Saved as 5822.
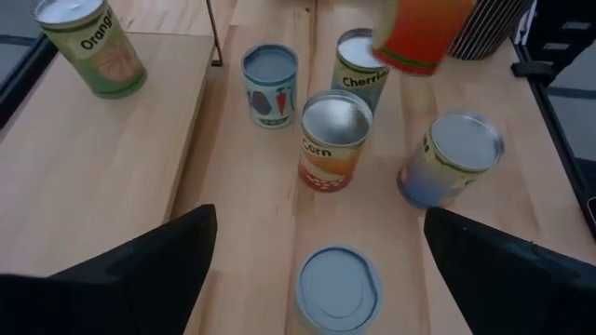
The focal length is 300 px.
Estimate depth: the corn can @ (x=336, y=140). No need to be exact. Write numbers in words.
Twenty-eight centimetres

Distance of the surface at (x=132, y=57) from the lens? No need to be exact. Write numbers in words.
Thirty-five centimetres

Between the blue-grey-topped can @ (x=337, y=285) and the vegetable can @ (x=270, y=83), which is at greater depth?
The vegetable can

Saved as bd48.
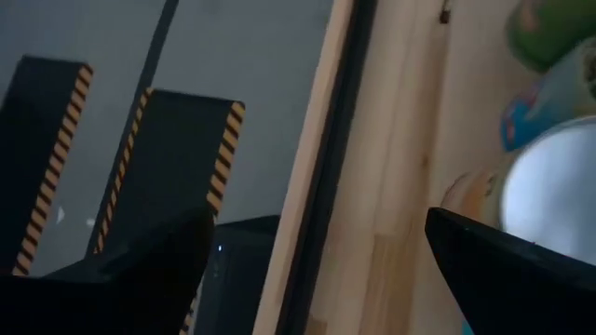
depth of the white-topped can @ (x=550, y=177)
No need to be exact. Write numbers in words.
Ten centimetres

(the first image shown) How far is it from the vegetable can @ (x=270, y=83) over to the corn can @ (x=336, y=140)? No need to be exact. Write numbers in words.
Eleven centimetres

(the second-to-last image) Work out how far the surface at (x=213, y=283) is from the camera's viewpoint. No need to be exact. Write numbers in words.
Thirty centimetres

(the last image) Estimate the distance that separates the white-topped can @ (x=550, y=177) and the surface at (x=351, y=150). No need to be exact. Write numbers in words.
Fifteen centimetres

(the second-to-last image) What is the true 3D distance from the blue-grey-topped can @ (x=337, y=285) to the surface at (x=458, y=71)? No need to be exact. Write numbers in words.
Forty-one centimetres

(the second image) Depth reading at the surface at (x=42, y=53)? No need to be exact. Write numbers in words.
One hundred thirty-eight centimetres

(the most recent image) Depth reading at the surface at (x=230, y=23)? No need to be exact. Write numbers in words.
One hundred twenty-two centimetres

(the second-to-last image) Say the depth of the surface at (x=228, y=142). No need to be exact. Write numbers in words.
Thirty-nine centimetres

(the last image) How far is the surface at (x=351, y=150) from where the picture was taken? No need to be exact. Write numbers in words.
Twenty-four centimetres

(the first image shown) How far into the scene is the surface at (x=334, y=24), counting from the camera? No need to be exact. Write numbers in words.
Fifty-two centimetres

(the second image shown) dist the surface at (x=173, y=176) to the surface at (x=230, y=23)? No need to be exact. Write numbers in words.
Sixty-six centimetres

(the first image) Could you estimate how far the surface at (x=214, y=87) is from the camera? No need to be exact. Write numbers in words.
Forty-three centimetres

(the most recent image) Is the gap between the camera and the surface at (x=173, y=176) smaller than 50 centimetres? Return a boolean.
False

